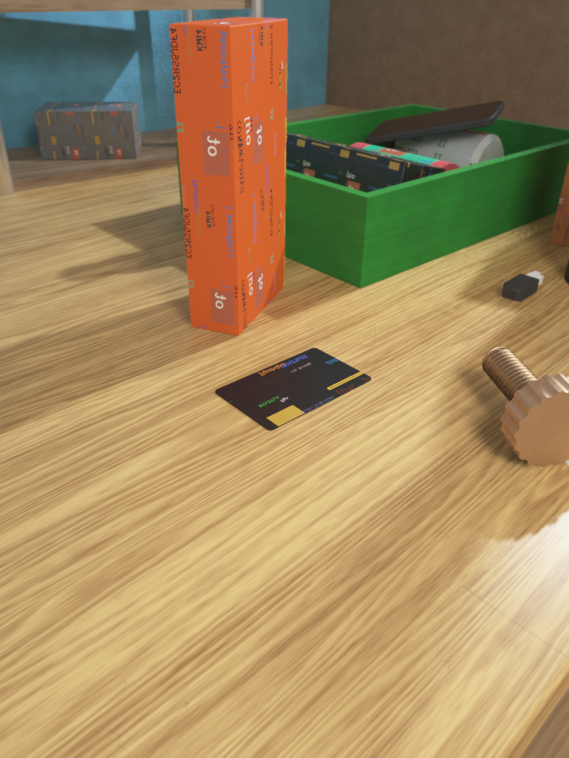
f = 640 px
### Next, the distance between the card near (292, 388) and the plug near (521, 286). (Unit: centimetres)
22.7

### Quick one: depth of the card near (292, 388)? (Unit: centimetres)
39.8

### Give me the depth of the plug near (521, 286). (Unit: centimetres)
50.8

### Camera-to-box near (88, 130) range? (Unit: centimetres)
83.0

